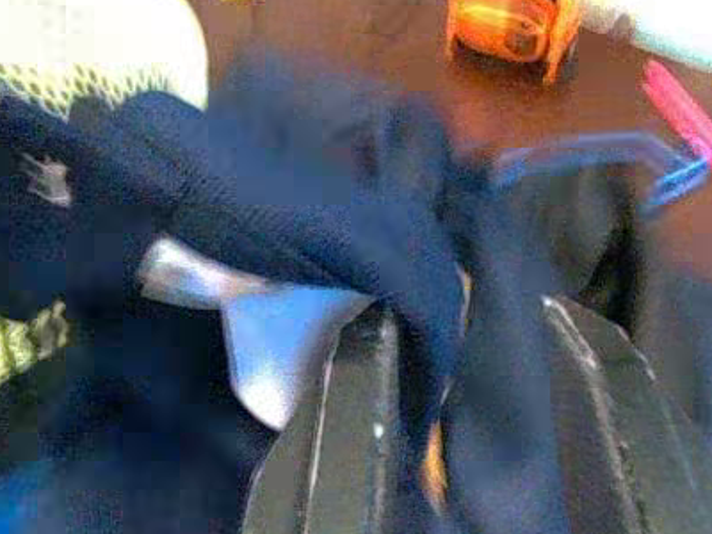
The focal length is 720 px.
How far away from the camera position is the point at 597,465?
7.8 centimetres

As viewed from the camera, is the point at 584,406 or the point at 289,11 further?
the point at 289,11

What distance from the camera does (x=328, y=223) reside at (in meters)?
0.119

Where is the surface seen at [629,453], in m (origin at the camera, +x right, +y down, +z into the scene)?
(0.027, 0.019, 0.072)

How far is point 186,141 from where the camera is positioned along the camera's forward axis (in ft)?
0.442

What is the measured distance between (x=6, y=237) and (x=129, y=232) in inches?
1.14

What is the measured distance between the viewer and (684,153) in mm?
459

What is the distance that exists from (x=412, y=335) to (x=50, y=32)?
0.374 metres

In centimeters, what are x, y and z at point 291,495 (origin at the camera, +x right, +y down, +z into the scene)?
(-0.6, 2.2, 7.3)

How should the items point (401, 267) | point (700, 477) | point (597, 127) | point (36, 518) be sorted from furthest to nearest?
1. point (597, 127)
2. point (36, 518)
3. point (401, 267)
4. point (700, 477)

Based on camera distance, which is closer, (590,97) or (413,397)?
(413,397)

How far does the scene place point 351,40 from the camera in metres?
0.543

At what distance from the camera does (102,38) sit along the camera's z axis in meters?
0.395

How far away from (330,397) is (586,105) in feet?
1.507

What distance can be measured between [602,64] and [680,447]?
50.7 cm

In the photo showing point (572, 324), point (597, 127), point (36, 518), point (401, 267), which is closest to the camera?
point (572, 324)

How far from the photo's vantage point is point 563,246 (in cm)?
24.9

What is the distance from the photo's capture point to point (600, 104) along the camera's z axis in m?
0.494

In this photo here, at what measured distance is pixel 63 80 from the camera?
403 mm

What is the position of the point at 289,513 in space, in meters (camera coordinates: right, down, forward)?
(-0.006, 0.023, 0.071)

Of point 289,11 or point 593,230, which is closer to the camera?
point 593,230

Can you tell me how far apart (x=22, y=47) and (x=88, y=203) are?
0.322 m
